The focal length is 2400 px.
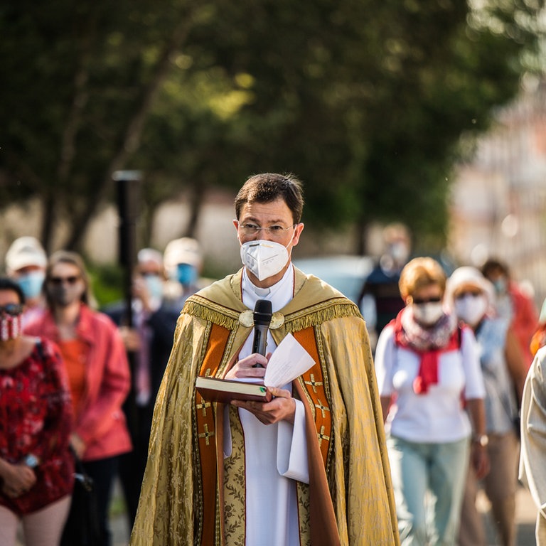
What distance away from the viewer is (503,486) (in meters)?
16.9

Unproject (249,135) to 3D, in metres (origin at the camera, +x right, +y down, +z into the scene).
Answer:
(-0.43, -2.46, 42.91)

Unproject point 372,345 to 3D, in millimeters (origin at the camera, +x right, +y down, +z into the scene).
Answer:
(1292, 933, 31047)

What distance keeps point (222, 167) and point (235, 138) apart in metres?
4.40

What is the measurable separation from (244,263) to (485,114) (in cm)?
5239

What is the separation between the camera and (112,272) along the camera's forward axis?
183 ft

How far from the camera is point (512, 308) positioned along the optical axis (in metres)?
23.4

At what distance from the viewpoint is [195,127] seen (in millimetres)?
42281

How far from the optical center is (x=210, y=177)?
48437 millimetres

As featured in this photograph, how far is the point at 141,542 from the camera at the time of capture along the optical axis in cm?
950

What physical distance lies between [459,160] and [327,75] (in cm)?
2620

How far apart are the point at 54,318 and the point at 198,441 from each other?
5836 millimetres

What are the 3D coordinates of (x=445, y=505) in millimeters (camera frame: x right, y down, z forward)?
(1062, 1430, 14789)

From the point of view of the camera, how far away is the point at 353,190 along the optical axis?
2574 inches

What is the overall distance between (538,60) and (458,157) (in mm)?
16169

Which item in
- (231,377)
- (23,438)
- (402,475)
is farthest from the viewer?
(402,475)

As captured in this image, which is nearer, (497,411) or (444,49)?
(497,411)

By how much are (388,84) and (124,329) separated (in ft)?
71.1

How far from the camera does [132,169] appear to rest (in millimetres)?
39875

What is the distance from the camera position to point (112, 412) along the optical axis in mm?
15172

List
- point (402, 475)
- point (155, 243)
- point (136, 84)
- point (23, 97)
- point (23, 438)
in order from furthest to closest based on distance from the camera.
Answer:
point (155, 243)
point (136, 84)
point (23, 97)
point (402, 475)
point (23, 438)

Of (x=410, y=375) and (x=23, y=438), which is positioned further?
(x=410, y=375)

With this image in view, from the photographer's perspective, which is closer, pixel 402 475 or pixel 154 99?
pixel 402 475
